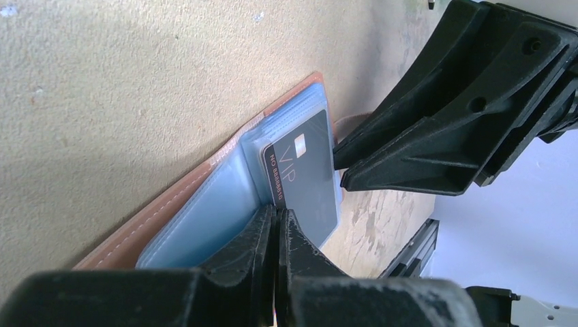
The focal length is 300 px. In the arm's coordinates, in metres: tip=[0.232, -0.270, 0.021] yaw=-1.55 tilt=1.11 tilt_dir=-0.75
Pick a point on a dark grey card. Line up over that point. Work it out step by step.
Dark grey card: at (298, 156)
Spot straight below the gripper: (258, 208)
Error right in the picture ≈ 0.013 m
Error up in the picture ≈ 0.029 m
Picture right, in the arm's axes = (cos(yaw), sin(yaw)) = (cos(-1.55), sin(-1.55)) = (0.021, -1.000)
Picture up, in the arm's axes = (-sin(yaw), cos(yaw)) = (1.000, 0.021)
Move = error right × picture right + error up × picture up = 0.013 × (0.021, -1.000) + 0.029 × (1.000, 0.021) = (0.029, -0.012) m
Goal = tip + move = (0.232, -0.270) + (0.029, -0.012) = (0.261, -0.282) m
Length of the move = √(0.029² + (-0.012)²) = 0.031 m
Lined up before moving (within 0.02 m)? 0.031 ≥ 0.02, so no
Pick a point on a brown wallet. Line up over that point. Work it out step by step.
Brown wallet: at (117, 252)
Spot straight below the gripper: (258, 208)
Error right in the picture ≈ -0.071 m
Error up in the picture ≈ 0.002 m
Picture right, in the arm's axes = (cos(yaw), sin(yaw)) = (cos(-1.55), sin(-1.55)) = (0.021, -1.000)
Picture up, in the arm's axes = (-sin(yaw), cos(yaw)) = (1.000, 0.021)
Move = error right × picture right + error up × picture up = -0.071 × (0.021, -1.000) + 0.002 × (1.000, 0.021) = (0.001, 0.071) m
Goal = tip + move = (0.232, -0.270) + (0.001, 0.071) = (0.233, -0.199) m
Length of the move = √(0.001² + 0.071²) = 0.071 m
Lined up before moving (within 0.02 m)? 0.071 ≥ 0.02, so no
